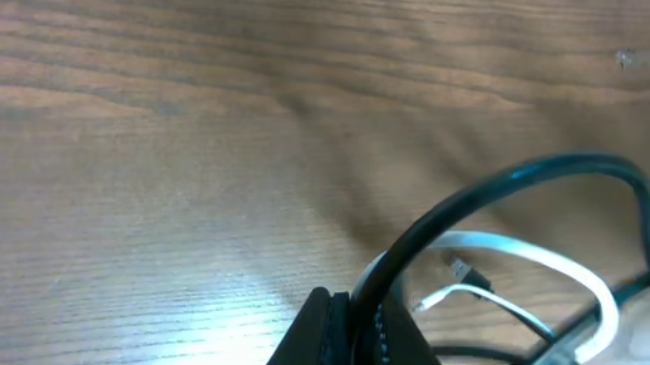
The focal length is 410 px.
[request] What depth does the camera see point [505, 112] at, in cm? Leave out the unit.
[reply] 32
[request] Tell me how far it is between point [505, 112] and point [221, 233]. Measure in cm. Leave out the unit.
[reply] 24
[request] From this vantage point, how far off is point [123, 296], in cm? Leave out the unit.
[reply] 26
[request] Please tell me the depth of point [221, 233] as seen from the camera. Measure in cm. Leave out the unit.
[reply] 27
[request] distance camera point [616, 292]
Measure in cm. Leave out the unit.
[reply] 34
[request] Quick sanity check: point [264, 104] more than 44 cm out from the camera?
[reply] Nope.
